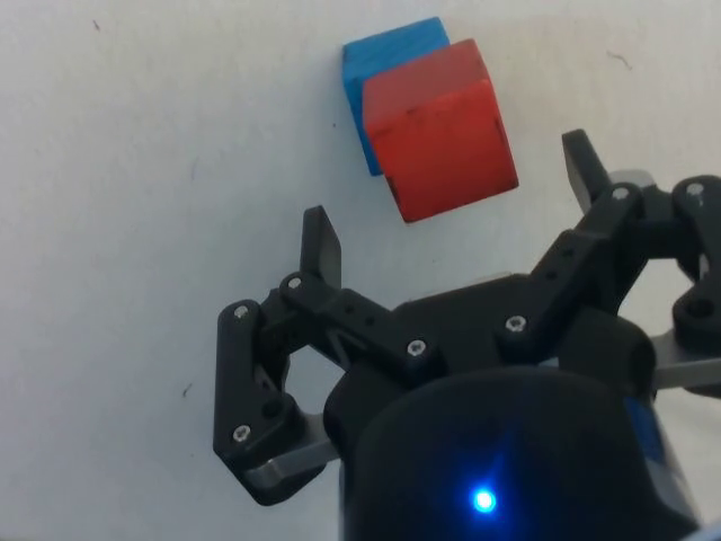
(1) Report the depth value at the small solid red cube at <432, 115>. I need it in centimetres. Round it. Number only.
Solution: 25
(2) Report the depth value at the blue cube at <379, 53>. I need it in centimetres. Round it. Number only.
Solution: 31
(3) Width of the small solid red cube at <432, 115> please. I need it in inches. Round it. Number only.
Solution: 2
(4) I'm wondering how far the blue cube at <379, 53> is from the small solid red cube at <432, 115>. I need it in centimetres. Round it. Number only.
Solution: 8
